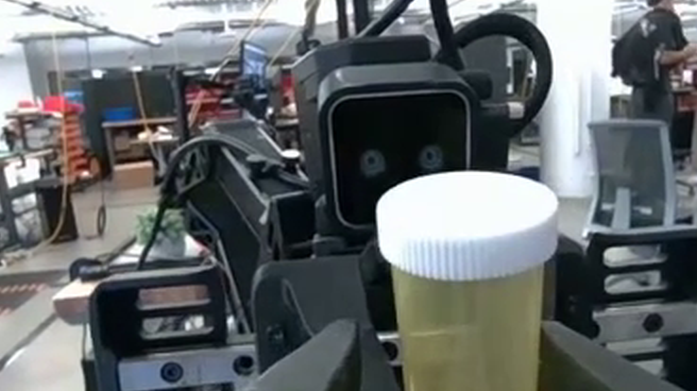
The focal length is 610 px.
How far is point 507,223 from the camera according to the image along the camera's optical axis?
0.085 m

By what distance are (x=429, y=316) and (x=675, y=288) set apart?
4.96 inches

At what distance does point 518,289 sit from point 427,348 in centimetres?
1.7

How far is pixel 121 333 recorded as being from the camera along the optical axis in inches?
7.63

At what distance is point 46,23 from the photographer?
4.980 metres

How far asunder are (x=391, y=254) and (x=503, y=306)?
18 mm

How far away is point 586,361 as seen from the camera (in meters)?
0.082

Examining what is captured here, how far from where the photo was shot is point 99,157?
5.195 m

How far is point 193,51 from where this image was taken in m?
5.069

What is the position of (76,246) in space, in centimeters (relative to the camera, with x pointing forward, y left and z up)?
(490.5, 209.7, -40.6)

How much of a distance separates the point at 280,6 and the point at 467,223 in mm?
5148

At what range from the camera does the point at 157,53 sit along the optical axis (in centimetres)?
507.9

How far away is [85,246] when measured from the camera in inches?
188.57

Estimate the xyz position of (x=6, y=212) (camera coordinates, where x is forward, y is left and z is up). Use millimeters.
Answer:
(4828, 2567, -141)

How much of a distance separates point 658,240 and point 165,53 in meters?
5.254

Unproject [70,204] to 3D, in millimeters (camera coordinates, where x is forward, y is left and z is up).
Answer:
(5099, 2211, -88)

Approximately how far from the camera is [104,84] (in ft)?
16.733

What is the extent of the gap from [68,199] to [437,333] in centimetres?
550.5
